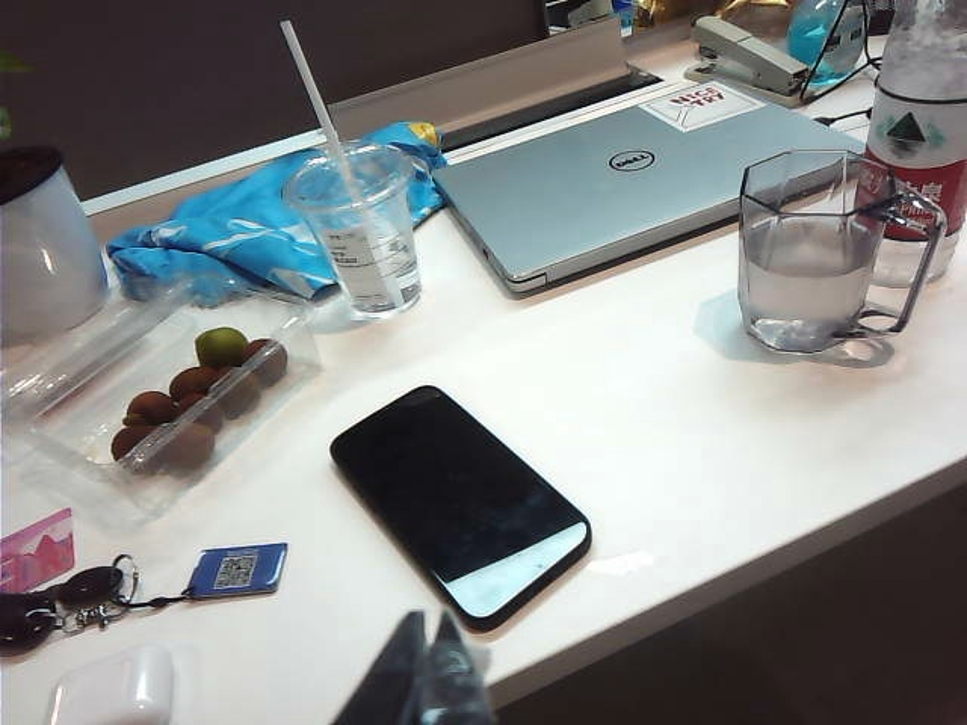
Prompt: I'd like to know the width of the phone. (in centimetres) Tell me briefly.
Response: About 8.1 centimetres.

